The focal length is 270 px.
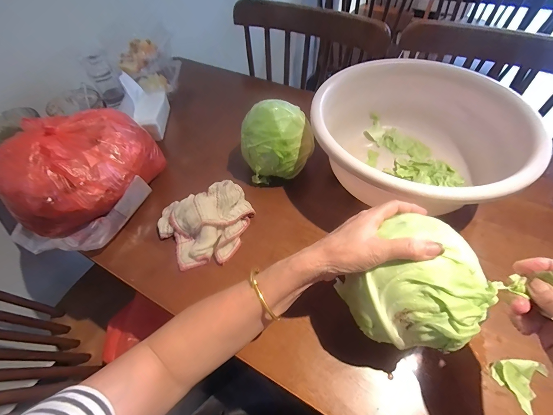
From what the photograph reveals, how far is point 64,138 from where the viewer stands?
402 mm

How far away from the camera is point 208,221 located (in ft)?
1.372

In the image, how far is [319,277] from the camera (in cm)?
27.9

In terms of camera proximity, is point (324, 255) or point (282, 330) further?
point (282, 330)

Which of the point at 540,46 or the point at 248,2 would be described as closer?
the point at 540,46

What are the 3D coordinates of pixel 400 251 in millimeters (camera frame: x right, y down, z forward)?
(116, 41, 253)

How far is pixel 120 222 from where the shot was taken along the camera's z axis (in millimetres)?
446

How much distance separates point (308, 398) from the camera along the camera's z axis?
0.314m

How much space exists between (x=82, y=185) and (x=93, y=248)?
9.9 cm

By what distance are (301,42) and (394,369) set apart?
2.608ft

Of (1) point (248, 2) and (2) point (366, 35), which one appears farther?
(1) point (248, 2)

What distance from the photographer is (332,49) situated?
718 mm

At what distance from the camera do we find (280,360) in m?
0.337

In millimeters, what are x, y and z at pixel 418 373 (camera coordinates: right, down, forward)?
(172, 202, 327)

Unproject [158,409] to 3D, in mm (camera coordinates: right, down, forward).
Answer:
(-122, 209, 279)

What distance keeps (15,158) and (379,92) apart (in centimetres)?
62.1

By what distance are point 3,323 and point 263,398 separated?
535 mm

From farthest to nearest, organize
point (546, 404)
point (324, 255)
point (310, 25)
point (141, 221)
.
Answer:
1. point (310, 25)
2. point (141, 221)
3. point (546, 404)
4. point (324, 255)

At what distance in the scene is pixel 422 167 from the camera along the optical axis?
495mm

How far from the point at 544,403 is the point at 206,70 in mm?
880

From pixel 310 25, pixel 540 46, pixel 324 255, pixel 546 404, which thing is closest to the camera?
pixel 324 255

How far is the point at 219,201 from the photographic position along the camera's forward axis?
1.476ft

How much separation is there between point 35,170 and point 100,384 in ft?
1.016
